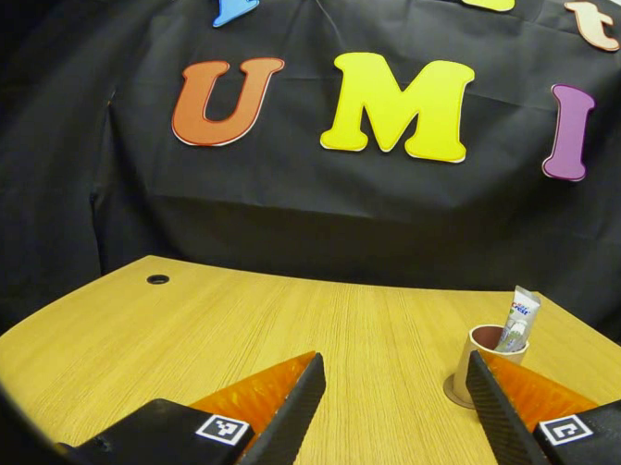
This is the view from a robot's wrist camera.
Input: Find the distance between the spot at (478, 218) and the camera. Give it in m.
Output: 0.593 metres
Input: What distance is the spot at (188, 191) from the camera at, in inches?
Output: 26.9 inches
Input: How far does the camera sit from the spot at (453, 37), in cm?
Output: 53.8 centimetres
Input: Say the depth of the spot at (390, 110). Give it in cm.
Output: 59.2 centimetres
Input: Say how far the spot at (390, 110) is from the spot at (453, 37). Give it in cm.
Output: 31.2 centimetres
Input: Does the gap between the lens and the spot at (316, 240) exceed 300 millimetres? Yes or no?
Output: yes
